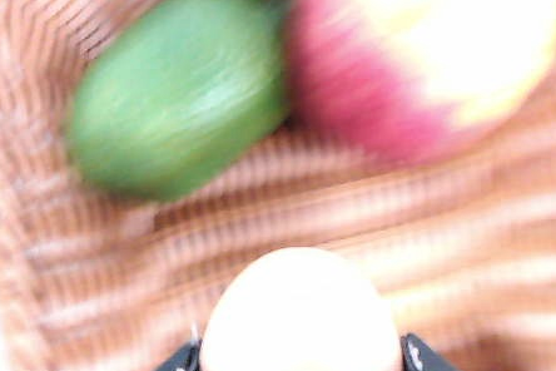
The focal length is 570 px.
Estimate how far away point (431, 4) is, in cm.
14.1
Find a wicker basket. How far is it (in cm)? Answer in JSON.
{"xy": [529, 251], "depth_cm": 20.3}
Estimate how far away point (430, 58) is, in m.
0.14
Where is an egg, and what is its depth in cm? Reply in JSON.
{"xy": [299, 357], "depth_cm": 10.4}
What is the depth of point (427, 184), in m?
0.21
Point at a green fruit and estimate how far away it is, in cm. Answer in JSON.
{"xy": [185, 90], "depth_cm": 15.7}
